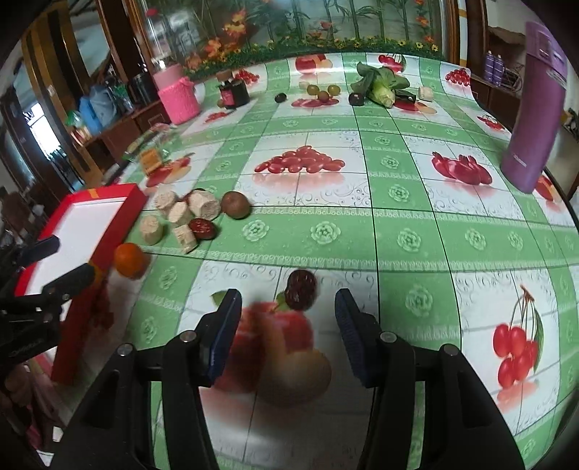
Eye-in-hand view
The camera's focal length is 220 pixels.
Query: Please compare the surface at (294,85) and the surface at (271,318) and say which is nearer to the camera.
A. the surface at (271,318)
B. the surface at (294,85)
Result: A.
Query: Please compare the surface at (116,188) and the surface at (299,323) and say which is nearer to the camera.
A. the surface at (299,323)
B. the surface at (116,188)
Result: A.
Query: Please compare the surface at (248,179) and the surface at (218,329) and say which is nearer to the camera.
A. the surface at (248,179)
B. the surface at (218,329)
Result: B.
